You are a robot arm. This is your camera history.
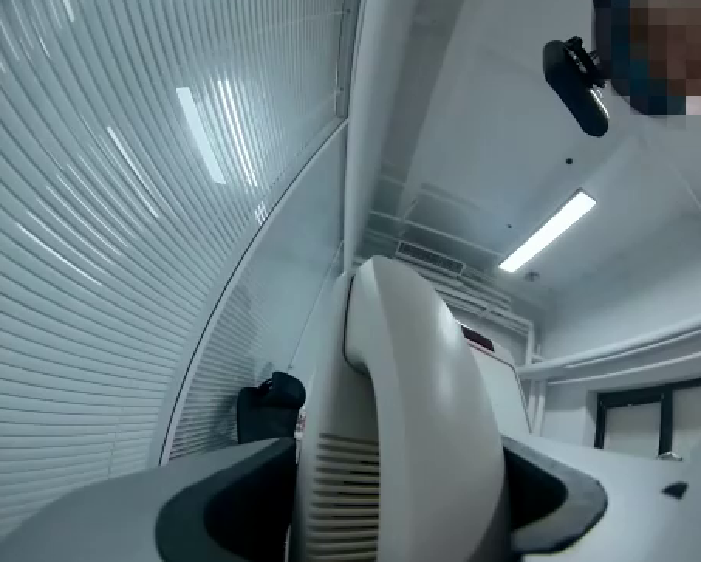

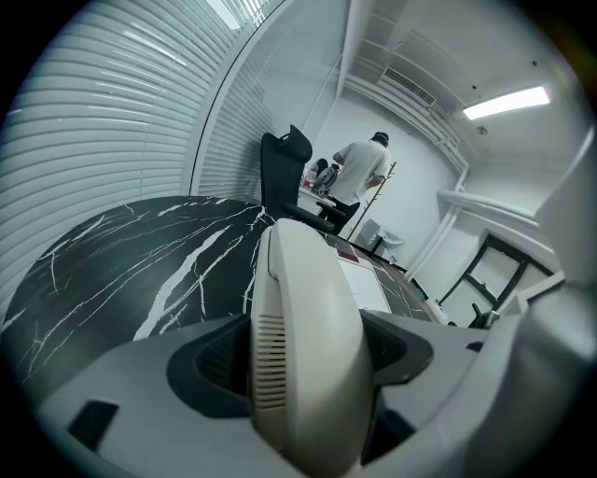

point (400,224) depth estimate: 8.0 ft
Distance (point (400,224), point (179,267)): 10.5 ft
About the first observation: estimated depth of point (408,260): 9.3 ft
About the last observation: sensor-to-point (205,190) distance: 1.6 ft
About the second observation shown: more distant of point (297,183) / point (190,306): point (297,183)
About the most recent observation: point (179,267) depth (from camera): 0.5 ft
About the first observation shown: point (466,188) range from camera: 7.3 ft
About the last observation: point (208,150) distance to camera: 1.3 ft
